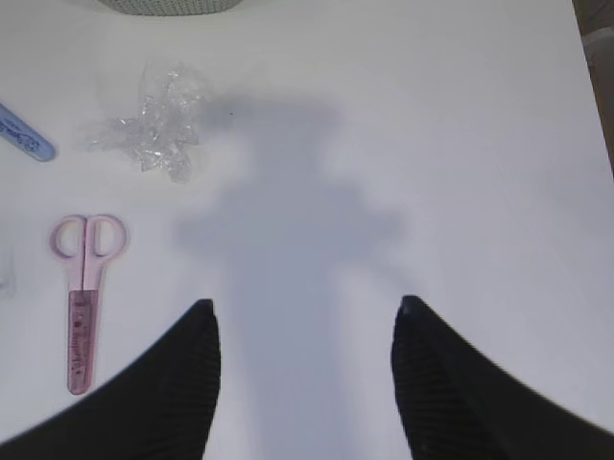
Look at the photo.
Which edge of the photo, left or right, is the pink scissors at (84, 288) farther from?
A: left B: right
B
Would shoving the pink scissors at (84, 288) rightward bring it closer to the middle of the picture?
A: yes B: no
A
